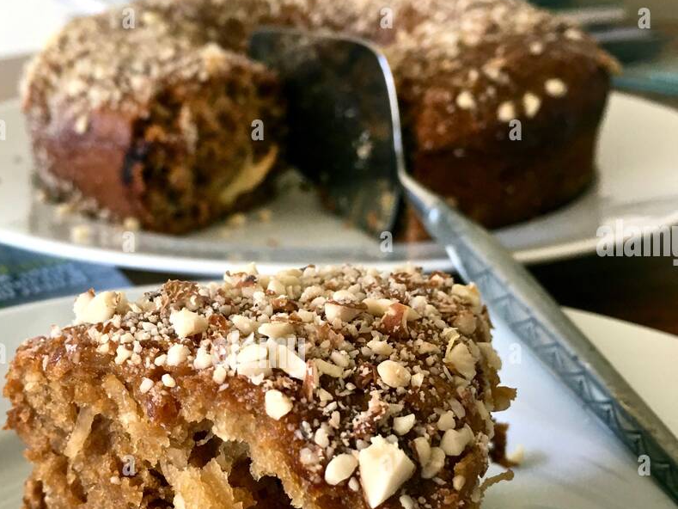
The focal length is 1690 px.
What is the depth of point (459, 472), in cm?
43.4
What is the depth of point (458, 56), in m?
0.678
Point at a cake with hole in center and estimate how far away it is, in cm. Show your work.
Position in the image: (228, 116)
Opposite edges: (27, 107), (605, 88)
Size in pixels = sqrt((605 - 27)**2 + (107 - 88)**2) = 578 px
True size ~ 23.3 cm
Depth = focal length * true size / size in pixels = 1690 * 23.3 / 578 = 68.1 cm
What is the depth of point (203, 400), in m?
0.441
